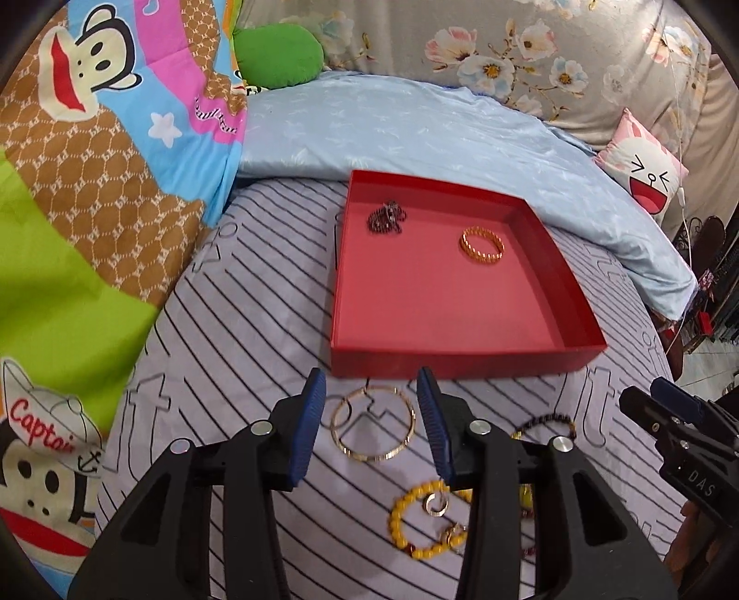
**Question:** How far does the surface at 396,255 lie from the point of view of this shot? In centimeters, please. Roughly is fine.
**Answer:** The camera is 30 cm from the surface at 396,255.

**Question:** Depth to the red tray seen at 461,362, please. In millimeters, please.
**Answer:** 187 mm or so.

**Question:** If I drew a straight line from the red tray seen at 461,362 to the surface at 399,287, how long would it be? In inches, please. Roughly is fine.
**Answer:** I get 4 in.

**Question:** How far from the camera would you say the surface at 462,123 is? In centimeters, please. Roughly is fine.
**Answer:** Around 59 cm.

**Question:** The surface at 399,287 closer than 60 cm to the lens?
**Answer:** yes

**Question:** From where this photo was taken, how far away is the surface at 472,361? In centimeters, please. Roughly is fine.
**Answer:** Around 19 cm.

